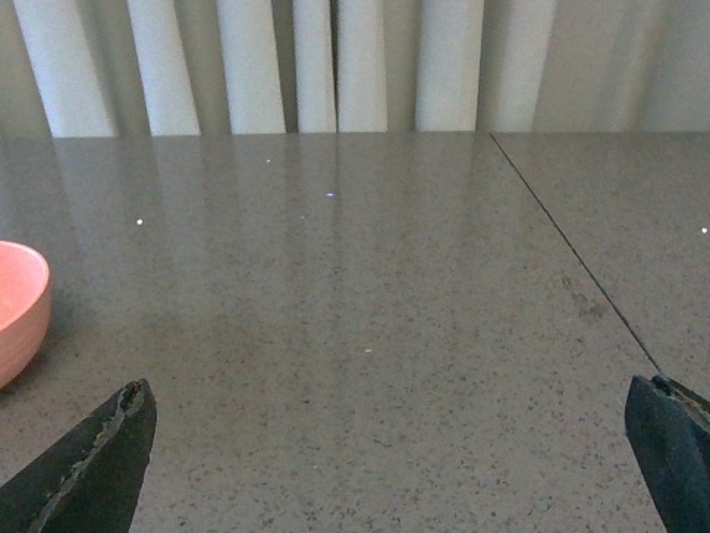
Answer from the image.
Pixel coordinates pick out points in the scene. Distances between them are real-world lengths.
The distance from point (395, 447) to point (288, 190) is 33.0 centimetres.
Point (395, 447) appears at a camera distance of 29.4 centimetres.
In this photo, of point (432, 68) and point (288, 190), the more distant one is point (432, 68).
The depth of point (622, 285) is 42.7 centimetres.
Straight-line distance, point (148, 245) to point (432, 68): 40.6 centimetres.
Out of point (671, 485) and point (148, 245), closest to the camera is point (671, 485).
Along the camera's viewing axis, point (517, 350) is 36.2 centimetres out.
